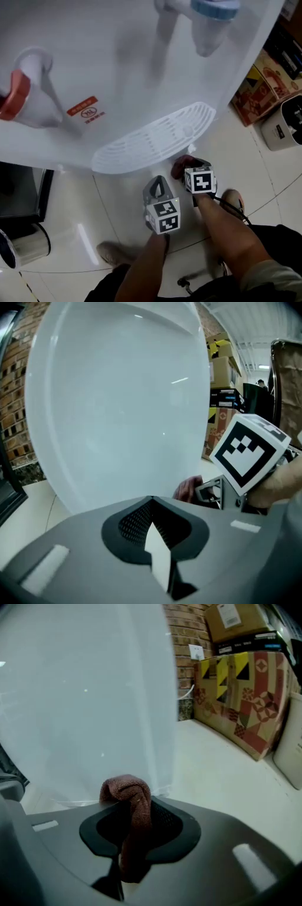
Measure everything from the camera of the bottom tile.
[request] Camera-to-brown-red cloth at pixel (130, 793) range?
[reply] Around 8.5 centimeters
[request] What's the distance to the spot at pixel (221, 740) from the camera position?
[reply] Around 30.9 centimeters
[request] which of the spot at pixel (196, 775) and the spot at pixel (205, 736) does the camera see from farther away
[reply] The spot at pixel (205, 736)
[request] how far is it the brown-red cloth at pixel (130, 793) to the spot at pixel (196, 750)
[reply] Around 27.9 centimeters
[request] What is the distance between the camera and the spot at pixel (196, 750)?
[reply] Around 29.3 centimeters
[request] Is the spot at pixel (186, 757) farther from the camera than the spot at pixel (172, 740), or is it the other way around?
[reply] The spot at pixel (172, 740)
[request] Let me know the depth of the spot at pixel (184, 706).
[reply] Around 44.8 centimeters
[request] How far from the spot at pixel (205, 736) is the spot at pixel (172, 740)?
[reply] Around 14.2 centimeters
